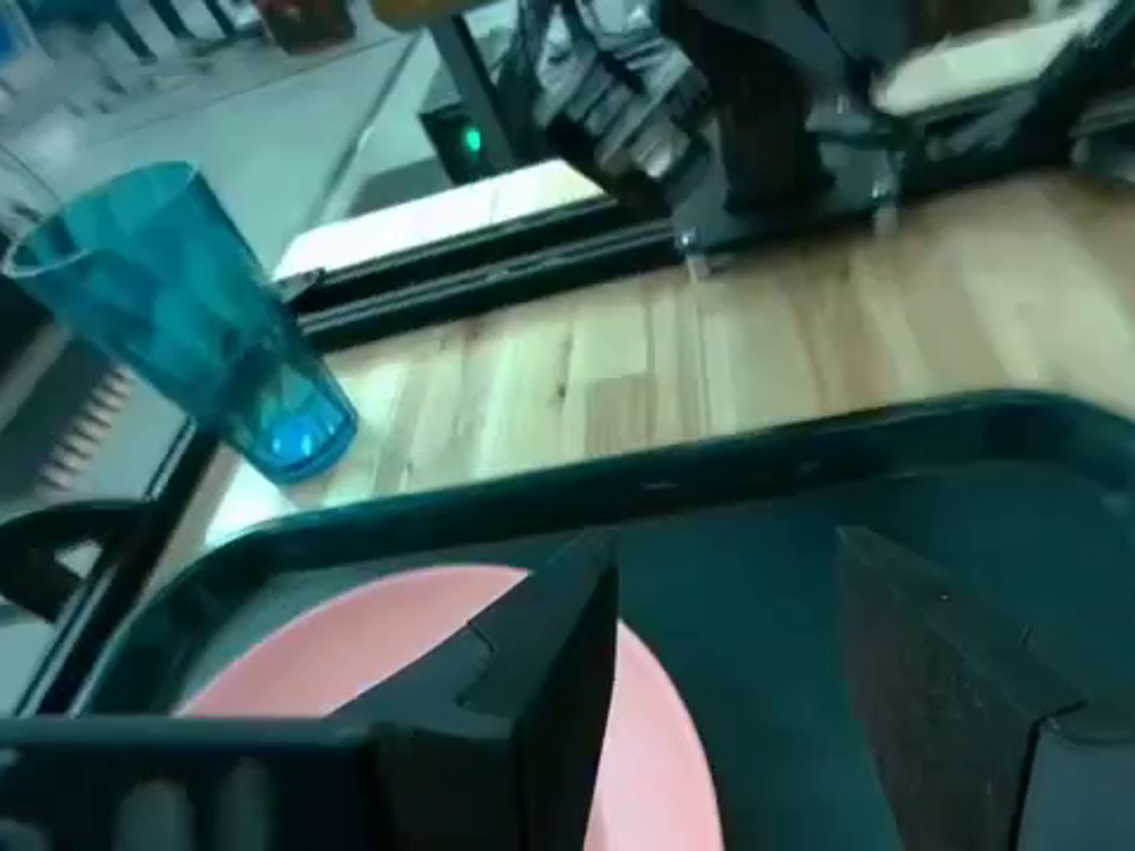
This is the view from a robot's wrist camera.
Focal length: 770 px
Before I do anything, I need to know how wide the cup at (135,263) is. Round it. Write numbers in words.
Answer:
Eight centimetres
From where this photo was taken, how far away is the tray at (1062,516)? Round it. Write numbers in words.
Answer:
Twenty-nine centimetres
